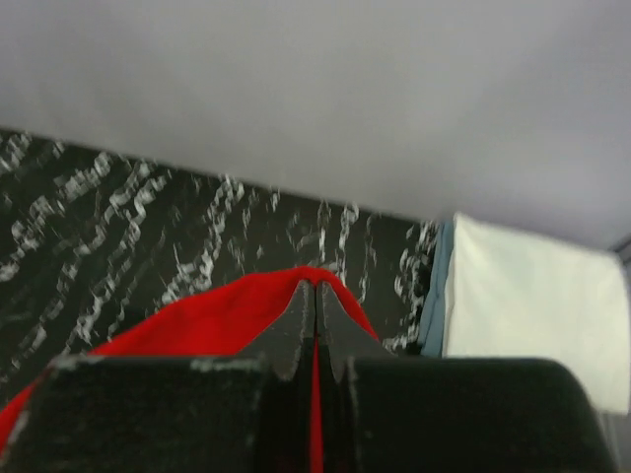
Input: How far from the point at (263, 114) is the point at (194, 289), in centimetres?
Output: ~27.5 centimetres
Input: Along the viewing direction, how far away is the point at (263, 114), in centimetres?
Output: Maybe 55.2 centimetres.
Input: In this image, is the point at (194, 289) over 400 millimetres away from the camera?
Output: yes
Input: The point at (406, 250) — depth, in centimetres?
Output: It's 64.0 centimetres away.
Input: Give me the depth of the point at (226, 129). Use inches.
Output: Its depth is about 23.4 inches.
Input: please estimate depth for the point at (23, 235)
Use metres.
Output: 0.597 metres, roughly.
